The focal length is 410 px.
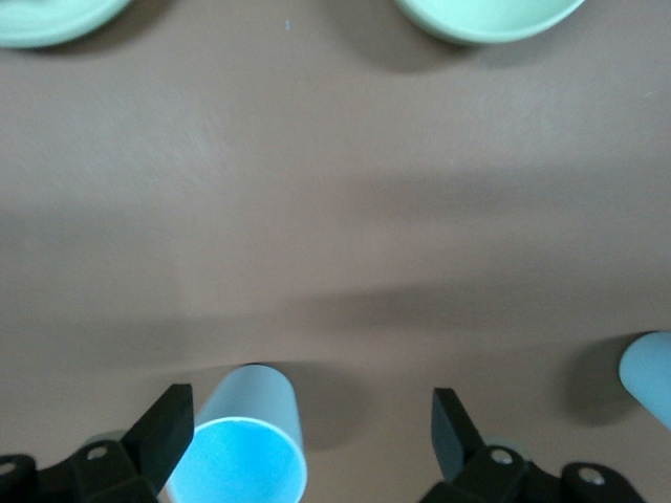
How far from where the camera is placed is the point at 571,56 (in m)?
0.27

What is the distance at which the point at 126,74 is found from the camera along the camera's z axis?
25.4cm

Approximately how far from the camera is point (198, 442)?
0.26m

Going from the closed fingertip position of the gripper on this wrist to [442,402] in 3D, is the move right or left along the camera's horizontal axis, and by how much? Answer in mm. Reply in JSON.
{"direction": "right", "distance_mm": 46}

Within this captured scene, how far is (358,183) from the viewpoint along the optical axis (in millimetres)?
278

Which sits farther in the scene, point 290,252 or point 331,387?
point 331,387

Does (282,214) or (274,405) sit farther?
(282,214)

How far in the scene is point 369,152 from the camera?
0.27 metres

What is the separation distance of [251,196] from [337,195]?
58 mm

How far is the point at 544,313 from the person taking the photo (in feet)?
1.01

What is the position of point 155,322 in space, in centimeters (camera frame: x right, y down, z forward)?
(-13.1, 4.7, 28.9)

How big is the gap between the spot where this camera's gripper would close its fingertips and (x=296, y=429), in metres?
0.09

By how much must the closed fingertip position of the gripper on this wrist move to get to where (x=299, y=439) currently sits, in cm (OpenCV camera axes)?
(-1.3, 4.4, 7.0)

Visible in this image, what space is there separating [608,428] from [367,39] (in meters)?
0.36

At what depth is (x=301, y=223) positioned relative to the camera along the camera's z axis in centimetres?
28.2

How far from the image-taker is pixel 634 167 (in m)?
0.29

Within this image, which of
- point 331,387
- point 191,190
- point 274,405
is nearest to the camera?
point 274,405

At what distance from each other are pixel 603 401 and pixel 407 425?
6.42 inches

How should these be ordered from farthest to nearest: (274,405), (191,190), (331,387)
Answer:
(331,387)
(191,190)
(274,405)

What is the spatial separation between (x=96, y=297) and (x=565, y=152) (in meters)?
0.34

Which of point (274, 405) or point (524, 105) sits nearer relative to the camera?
point (274, 405)

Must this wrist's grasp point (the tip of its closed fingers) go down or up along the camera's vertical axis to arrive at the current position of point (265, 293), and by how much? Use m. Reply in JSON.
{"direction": "up", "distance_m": 0.035}

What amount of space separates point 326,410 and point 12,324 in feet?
0.77

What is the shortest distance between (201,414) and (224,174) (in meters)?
0.15

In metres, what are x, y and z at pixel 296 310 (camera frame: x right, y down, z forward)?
(-0.031, 0.040, 0.295)

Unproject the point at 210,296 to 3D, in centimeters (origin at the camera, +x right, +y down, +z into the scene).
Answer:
(-9.1, 2.8, 28.8)

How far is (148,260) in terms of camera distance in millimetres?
280
